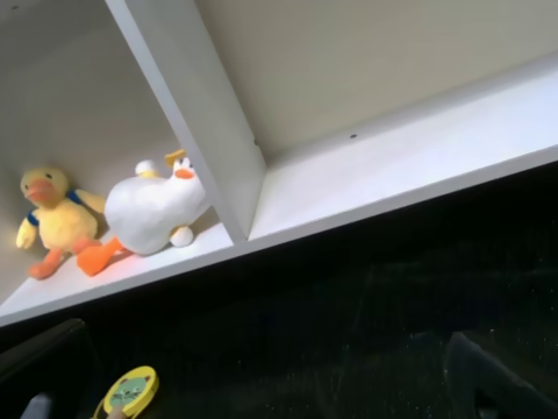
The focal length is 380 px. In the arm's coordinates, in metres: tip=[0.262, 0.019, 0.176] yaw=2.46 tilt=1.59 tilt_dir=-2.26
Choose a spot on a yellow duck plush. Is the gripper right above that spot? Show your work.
Yellow duck plush: at (59, 219)
Going straight down, the gripper lands: below the image
Error right in the image ≈ -0.299 m
Error up in the image ≈ 0.323 m
Image right, in the arm's axes = (cos(yaw), sin(yaw)) = (cos(2.46), sin(2.46)) = (-0.777, 0.630)
Image up, in the arm's axes = (-sin(yaw), cos(yaw)) = (-0.630, -0.777)
Move = error right × image right + error up × image up = -0.299 × (-0.777, 0.630) + 0.323 × (-0.630, -0.777) = (0.029, -0.439) m
Target = tip + move = (0.262, 0.019) + (0.029, -0.439) = (0.291, -0.420) m
Distance to move = √(0.029² + (-0.439)²) = 0.440 m
Lined up (within 0.02 m)? 0.440 ≥ 0.02, so no
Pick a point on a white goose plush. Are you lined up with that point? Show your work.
White goose plush: at (155, 204)
Going straight down, the gripper lands: below the image
Error right in the image ≈ -0.138 m
Error up in the image ≈ 0.241 m
Image right, in the arm's axes = (cos(yaw), sin(yaw)) = (cos(2.46), sin(2.46)) = (-0.777, 0.630)
Image up, in the arm's axes = (-sin(yaw), cos(yaw)) = (-0.630, -0.777)
Move = error right × image right + error up × image up = -0.138 × (-0.777, 0.630) + 0.241 × (-0.630, -0.777) = (-0.045, -0.274) m
Target = tip + move = (0.262, 0.019) + (-0.045, -0.274) = (0.217, -0.255) m
Distance to move = √((-0.045)² + (-0.274)²) = 0.278 m
Lined up (within 0.02 m)? 0.278 ≥ 0.02, so no
